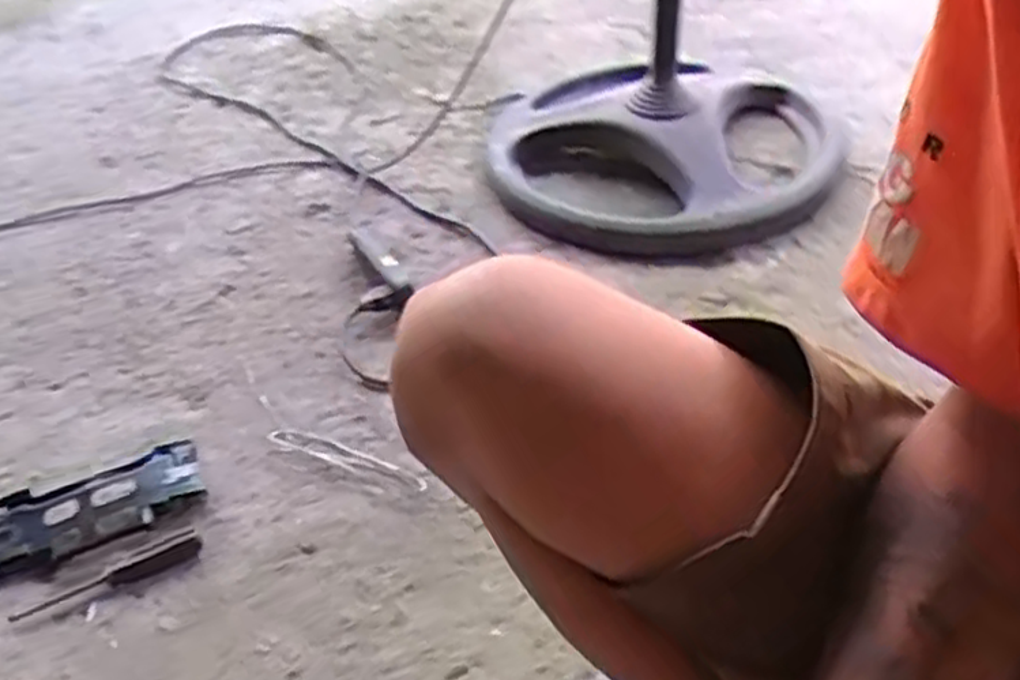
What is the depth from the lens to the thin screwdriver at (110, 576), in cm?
80.9
